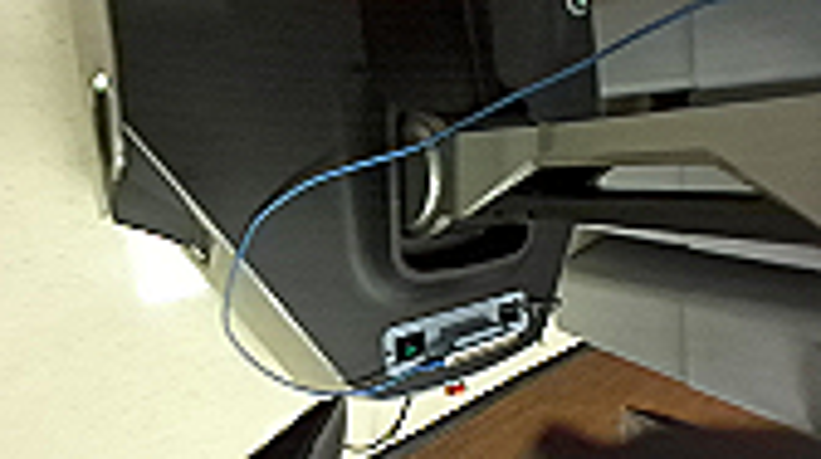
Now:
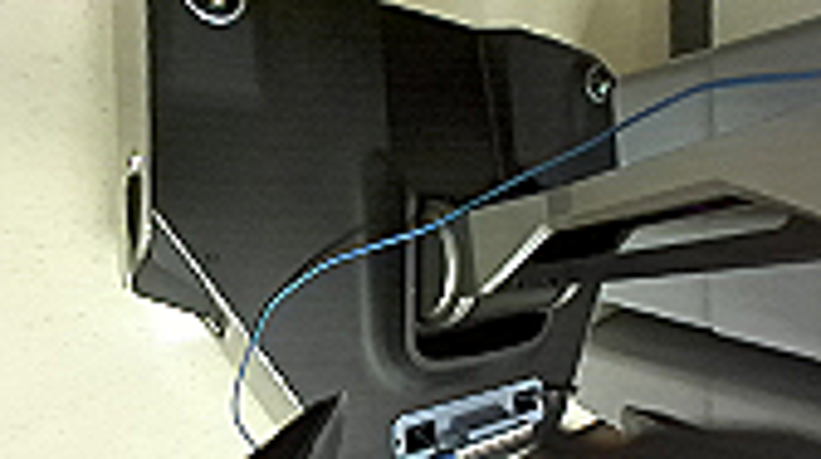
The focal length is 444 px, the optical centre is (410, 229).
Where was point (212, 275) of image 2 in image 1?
[192, 191]
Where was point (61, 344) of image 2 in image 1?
[44, 286]
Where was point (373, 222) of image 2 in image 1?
[354, 136]
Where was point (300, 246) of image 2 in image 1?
[281, 162]
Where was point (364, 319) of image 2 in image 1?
[350, 235]
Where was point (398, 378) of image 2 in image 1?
[386, 291]
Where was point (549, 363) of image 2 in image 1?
[532, 276]
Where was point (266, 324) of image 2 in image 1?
[251, 240]
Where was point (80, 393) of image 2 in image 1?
[71, 334]
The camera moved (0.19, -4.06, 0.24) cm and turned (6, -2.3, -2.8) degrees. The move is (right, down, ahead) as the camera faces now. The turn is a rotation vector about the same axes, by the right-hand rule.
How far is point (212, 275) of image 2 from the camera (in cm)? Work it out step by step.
In image 1: (192, 191)
Lens distortion: small
Without the rotation = (192, 191) rotated by (-6, 2.3, 2.8) degrees = (216, 228)
Parallax in y = 228 - 275 = -47 px
Pixels from centre = 228 - 229 = -1 px
Depth = (focal length × move down - pixels from centre × move ahead) / parallax = (444 × (-4.06) - (-1) × 0.24) / (-47) = (-1802.64 - (-0.24)) / (-47) = -1802.4 / (-47) = 38.3 cm
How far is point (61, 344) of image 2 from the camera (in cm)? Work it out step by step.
In image 1: (44, 286)
Lens distortion: small
Without the rotation = (44, 286) rotated by (-6, 2.3, 2.8) degrees = (64, 314)
Parallax in y = 314 - 344 = -30 px
Pixels from centre = 314 - 229 = 85 px
Depth = (focal length × move down - pixels from centre × move ahead) / parallax = (444 × (-4.06) - 85 × 0.24) / (-30) = (-1802.64 - 20.4) / (-30) = -1823.04 / (-30) = 60.8 cm
